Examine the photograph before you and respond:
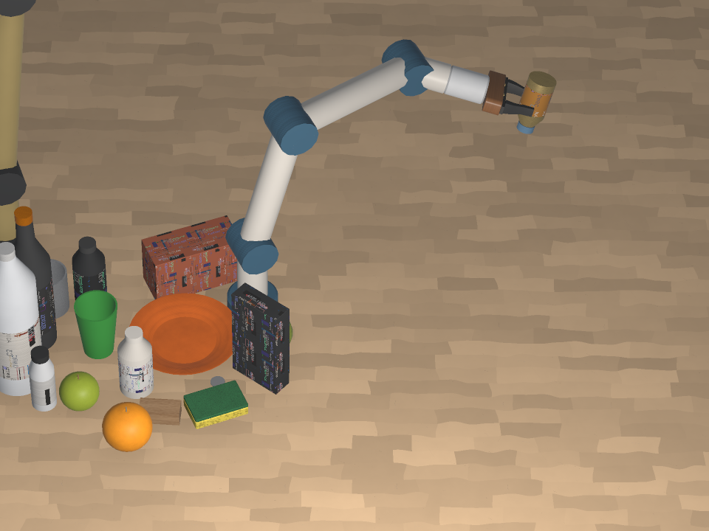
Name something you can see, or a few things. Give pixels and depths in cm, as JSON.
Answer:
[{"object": "block", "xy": [162, 410], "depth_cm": 461.8}, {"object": "cup", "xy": [97, 322], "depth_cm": 465.2}]

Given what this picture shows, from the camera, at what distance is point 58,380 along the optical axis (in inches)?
184.94

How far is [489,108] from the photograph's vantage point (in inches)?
186.18

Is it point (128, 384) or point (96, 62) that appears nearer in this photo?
point (128, 384)

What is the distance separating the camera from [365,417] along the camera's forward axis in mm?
4650

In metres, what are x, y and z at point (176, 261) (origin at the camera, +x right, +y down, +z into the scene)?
(-0.307, -0.007, 4.771)

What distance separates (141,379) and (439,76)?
0.729 meters

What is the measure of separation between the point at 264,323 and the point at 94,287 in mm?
368

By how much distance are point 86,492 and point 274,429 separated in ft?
1.102

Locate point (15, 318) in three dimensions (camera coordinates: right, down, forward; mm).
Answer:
(-557, 87, 4536)

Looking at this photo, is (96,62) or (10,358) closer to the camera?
(10,358)

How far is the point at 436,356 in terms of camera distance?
4.751m

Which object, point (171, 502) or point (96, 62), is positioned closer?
point (171, 502)

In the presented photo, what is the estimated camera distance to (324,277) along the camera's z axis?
4.880 m

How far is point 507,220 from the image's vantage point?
16.370ft

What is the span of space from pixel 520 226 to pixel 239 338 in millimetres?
622

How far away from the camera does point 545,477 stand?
456.5 centimetres

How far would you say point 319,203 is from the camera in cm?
501.2
